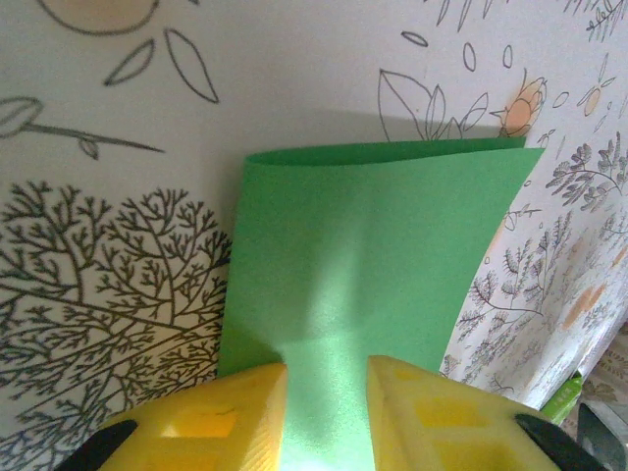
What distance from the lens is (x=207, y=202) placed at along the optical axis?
6.0 cm

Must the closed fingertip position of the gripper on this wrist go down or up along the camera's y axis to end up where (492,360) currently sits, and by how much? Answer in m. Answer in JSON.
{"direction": "down", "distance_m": 0.032}

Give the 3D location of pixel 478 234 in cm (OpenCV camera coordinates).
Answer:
(5.1, -0.1, 12.1)

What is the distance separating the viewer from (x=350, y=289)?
0.303 ft

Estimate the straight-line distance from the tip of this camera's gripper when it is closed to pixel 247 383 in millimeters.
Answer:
23

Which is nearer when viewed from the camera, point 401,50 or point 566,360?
point 401,50

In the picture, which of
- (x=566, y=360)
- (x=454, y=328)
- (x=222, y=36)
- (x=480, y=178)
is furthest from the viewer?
(x=566, y=360)

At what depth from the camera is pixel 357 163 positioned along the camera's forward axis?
0.076m

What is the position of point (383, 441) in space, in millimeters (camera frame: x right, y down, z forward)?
(13, 40, 74)

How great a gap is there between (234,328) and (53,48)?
2.08 inches

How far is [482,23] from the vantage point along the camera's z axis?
0.262ft

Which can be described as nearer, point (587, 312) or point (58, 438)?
point (58, 438)

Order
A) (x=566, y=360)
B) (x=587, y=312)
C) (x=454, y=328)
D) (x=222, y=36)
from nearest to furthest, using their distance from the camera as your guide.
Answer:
(x=222, y=36)
(x=454, y=328)
(x=587, y=312)
(x=566, y=360)

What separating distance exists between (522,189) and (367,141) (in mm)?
81

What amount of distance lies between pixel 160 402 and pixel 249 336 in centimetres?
2.0

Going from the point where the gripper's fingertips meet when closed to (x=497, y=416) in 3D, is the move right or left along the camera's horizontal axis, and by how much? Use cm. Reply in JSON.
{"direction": "right", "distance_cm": 2.8}

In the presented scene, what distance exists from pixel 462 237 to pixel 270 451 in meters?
0.079

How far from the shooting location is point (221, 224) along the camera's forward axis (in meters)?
0.064

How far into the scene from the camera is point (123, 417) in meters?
0.065

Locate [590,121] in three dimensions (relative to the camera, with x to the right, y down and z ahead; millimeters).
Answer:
(100, -42, 139)

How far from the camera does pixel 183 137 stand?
2.11 inches

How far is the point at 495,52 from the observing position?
87 millimetres

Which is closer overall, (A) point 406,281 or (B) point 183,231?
(B) point 183,231

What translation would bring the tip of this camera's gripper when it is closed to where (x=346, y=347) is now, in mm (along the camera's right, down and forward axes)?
(6, -4, 9)

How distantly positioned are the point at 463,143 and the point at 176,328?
79mm

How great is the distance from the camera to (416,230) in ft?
0.320

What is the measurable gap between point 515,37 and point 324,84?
0.057 meters
